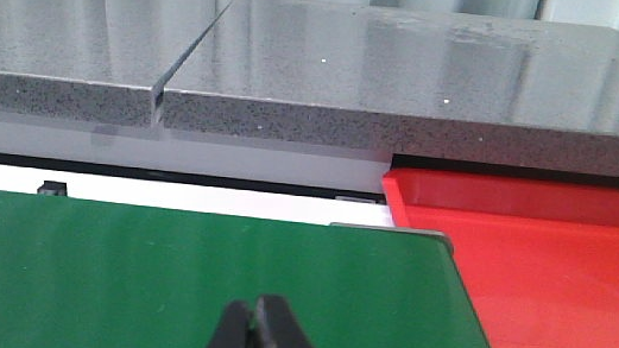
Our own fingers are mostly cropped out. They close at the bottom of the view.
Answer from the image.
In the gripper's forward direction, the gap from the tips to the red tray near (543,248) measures 34.2 centimetres.
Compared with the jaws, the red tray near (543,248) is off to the right.
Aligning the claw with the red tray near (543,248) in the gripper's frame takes 24.5 centimetres right and 15.2 centimetres down.
